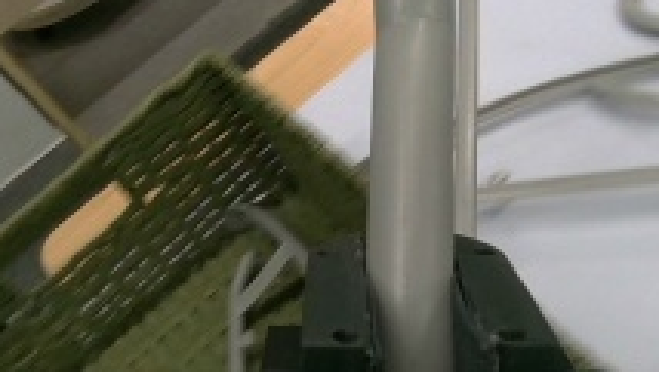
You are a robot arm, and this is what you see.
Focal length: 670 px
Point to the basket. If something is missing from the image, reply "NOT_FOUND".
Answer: (x=143, y=238)
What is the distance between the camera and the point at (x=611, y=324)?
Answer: Approximately 12.9 inches.
